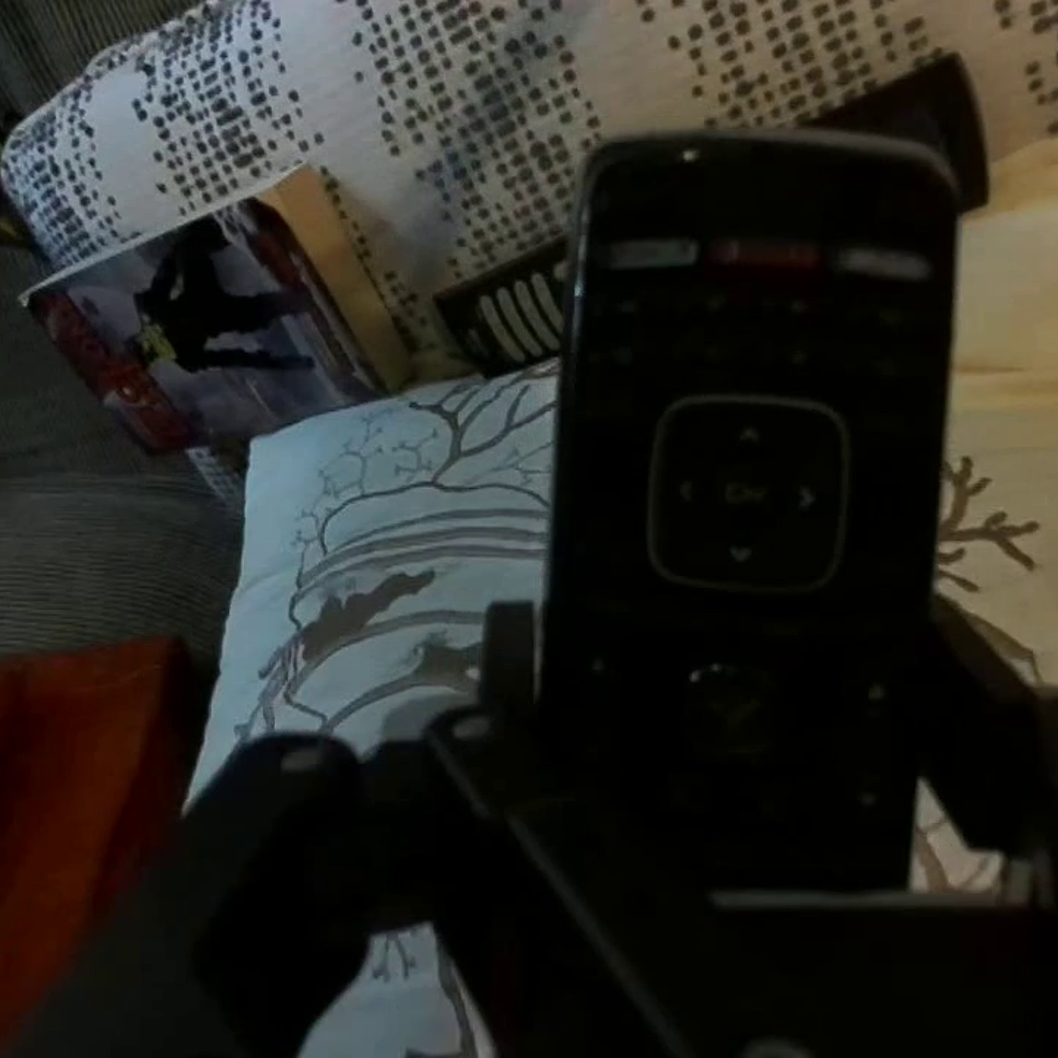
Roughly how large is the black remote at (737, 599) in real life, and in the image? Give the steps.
True span ~ 9.8 cm
Endpoints: (715, 877), (774, 134)
Apparent span = sqrt((774 - 715)**2 + (877 - 134)**2) = 745 px
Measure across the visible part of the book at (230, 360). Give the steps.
True span ~ 10.8 cm
Endpoints: (170, 230), (264, 432)
Apparent span = sqrt((264 - 170)**2 + (432 - 230)**2) = 223 px
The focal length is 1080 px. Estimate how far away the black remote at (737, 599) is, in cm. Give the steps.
Depth = focal length * true span / apparent span = 1080 * 9.8 / 745 = 14.2 cm
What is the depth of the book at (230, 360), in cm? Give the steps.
Depth = focal length * true span / apparent span = 1080 * 10.8 / 223 = 52.3 cm
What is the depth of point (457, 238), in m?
0.480
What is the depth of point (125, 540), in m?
0.735
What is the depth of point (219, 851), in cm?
10.1
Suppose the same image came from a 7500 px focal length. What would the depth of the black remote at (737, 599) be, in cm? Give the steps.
Depth = focal length * true span / apparent span = 7500 * 9.8 / 745 = 98.7 cm
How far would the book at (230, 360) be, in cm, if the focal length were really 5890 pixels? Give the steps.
Depth = focal length * true span / apparent span = 5890 * 10.8 / 223 = 285.3 cm
